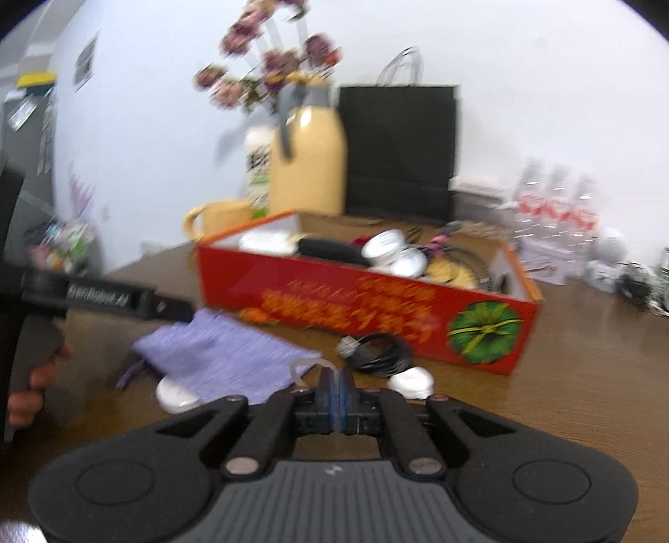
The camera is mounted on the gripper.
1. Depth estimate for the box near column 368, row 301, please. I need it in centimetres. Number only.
25.3
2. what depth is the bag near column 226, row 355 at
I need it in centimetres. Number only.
24.0
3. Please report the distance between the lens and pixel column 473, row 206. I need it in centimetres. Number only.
49.1
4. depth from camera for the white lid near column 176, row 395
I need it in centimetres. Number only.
18.8
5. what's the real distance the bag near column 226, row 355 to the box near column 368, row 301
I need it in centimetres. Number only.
12.4
